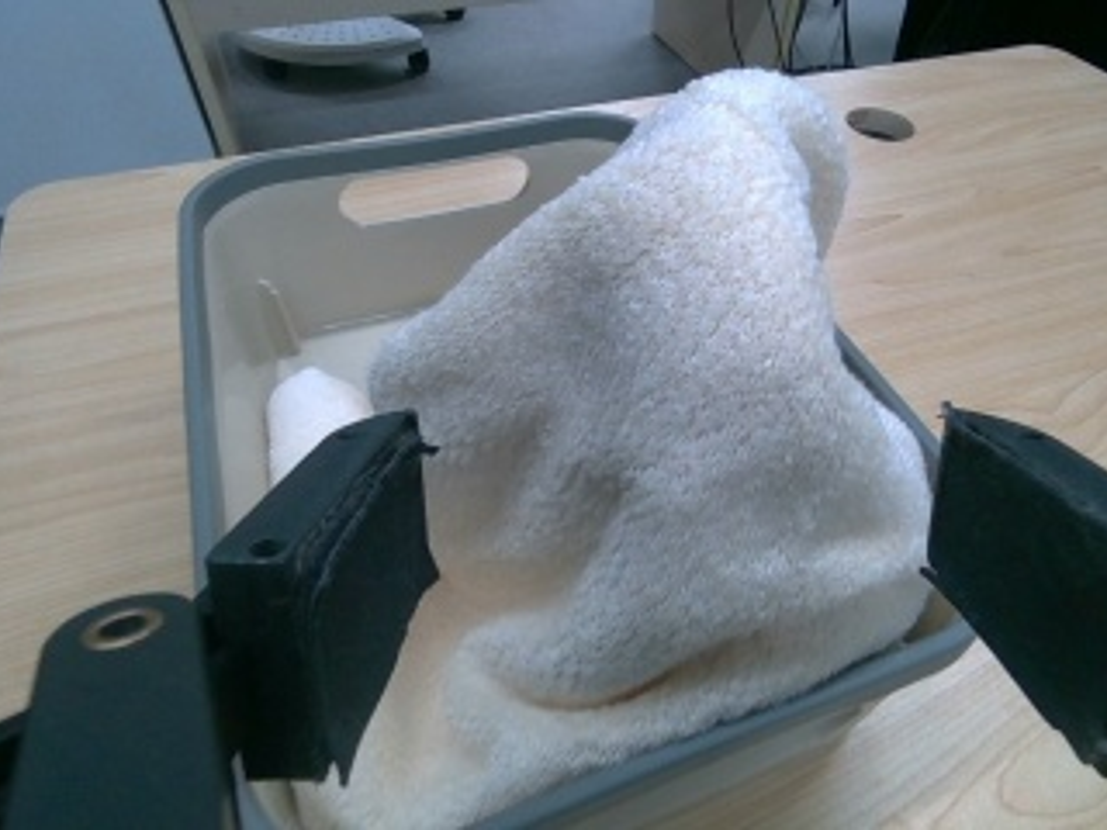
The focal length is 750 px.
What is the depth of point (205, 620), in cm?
6.6
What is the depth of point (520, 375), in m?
0.161
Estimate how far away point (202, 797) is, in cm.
4.7
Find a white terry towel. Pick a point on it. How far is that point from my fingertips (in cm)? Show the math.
Where the fingertips would meet: at (670, 458), depth ≈ 11.2 cm
White terry towel: at (676, 482), depth ≈ 13.1 cm
Ahead = object depth - fingertip depth = 13.1 - 11.2 = 1.9 cm
Right of the fingertips ≈ 0.3 cm
Down from the fingertips ≈ 0.5 cm
Straight-line distance = sqrt(ahead^2 + right^2 + down^2) = sqrt(1.9^2 + 0.3^2 + 0.5^2) = 2.0 cm
